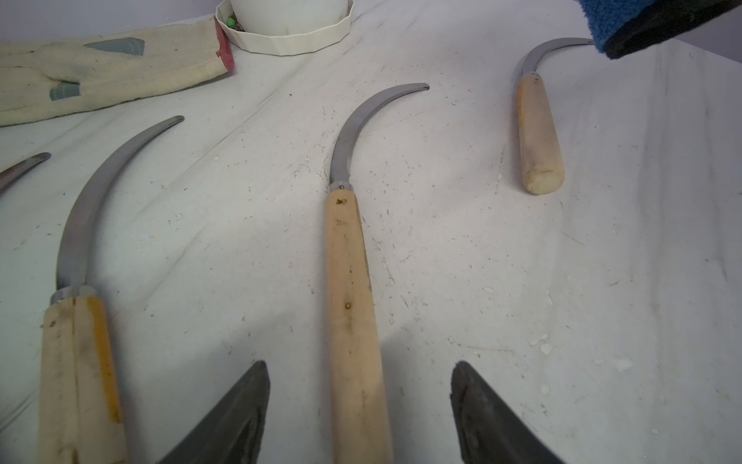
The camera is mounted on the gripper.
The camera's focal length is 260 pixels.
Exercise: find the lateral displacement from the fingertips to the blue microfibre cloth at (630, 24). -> Right: 14.2 cm
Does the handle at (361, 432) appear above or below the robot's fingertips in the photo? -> Below
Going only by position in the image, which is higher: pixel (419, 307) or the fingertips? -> Pixel (419, 307)
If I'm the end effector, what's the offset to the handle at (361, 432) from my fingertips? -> Left: 0.1 cm / down: 1.7 cm / back: 0.9 cm
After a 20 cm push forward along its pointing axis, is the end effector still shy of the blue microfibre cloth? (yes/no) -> No
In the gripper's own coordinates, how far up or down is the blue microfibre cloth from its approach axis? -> Up: 11.6 cm
